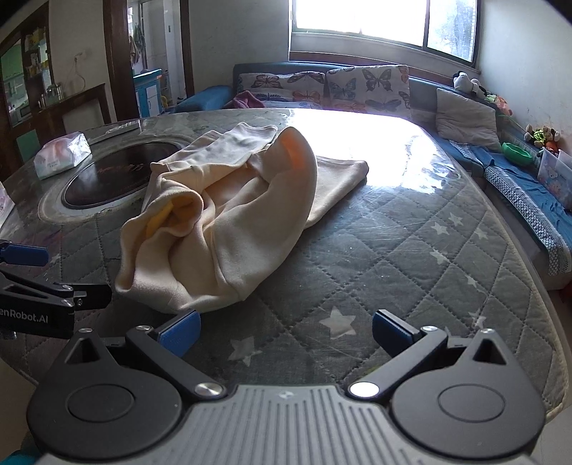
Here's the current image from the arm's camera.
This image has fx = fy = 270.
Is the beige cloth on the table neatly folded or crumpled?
It is crumpled in a loose heap.
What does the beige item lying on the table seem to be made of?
Soft fabric
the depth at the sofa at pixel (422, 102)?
~63.8 inches
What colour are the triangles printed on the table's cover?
The printed shapes are stars, and they're pale grey.
